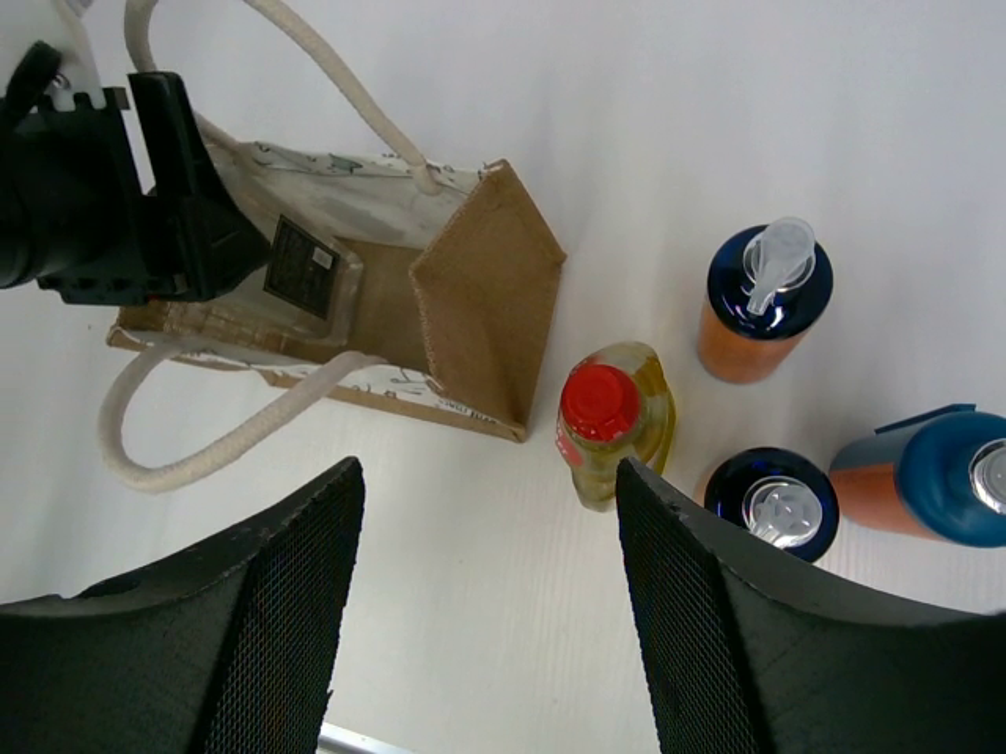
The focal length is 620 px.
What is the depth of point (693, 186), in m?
0.439
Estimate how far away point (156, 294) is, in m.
0.288
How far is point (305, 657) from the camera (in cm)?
10.4
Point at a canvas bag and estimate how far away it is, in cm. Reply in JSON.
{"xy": [462, 258], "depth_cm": 33.2}
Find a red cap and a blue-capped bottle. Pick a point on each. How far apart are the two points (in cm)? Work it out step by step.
Red cap: pixel (599, 401), depth ~ 22.5 cm
Blue-capped bottle: pixel (771, 274), depth ~ 24.3 cm
Gap across the image ~ 8.7 cm
Depth gap = 24.3 - 22.5 = 1.8 cm
Straight-line distance = sqrt(gap across the image**2 + depth gap**2) = sqrt(8.7**2 + 1.8**2) = 8.9 cm
